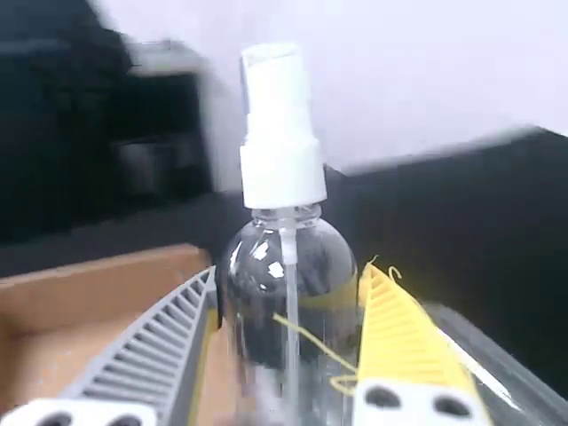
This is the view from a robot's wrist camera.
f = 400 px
For this image, determine the depth of the spot at column 332, row 123. In mm, please.
1108 mm

What distance separates the spot at column 319, row 196 from the camera (mm)?
117 mm

Which of the spot at column 366, row 143 and the spot at column 210, row 22 is at the greater distance from the camera?
The spot at column 210, row 22

What is the depth value of the spot at column 477, row 353 (mm)?
254 mm

Which is the more distant of the spot at column 205, row 42 and the spot at column 354, row 105?
The spot at column 205, row 42

